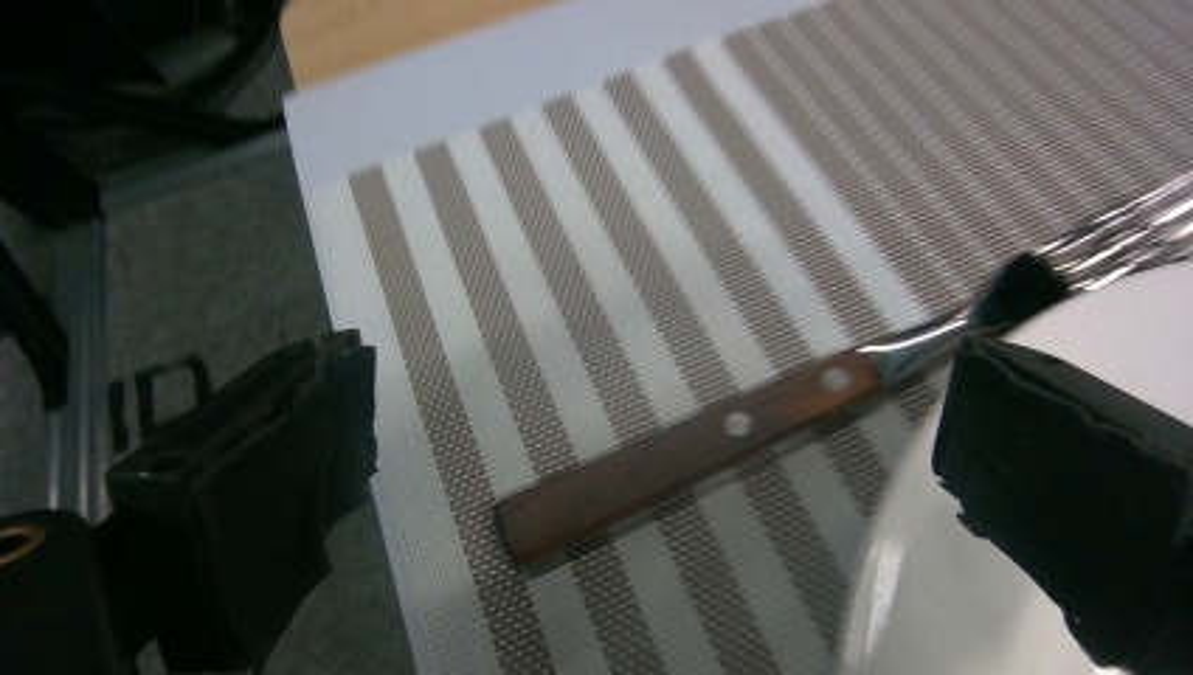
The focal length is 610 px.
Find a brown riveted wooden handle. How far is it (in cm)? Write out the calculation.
Location: (586, 499)
Edge pixels: (505, 539), (865, 359)
Size in pixels = √((865 - 505)² + (539 - 359)²) = 402 px
True size ≈ 10.0 cm
Depth = focal length · true size / size in pixels = 610 · 10.0 / 402 = 15.2 cm
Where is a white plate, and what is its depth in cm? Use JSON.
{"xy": [949, 611], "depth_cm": 10.5}
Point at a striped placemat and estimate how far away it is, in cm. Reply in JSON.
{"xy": [747, 203], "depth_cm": 18.3}
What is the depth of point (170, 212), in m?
1.008
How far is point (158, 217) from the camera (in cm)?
100.4
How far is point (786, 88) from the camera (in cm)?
20.2
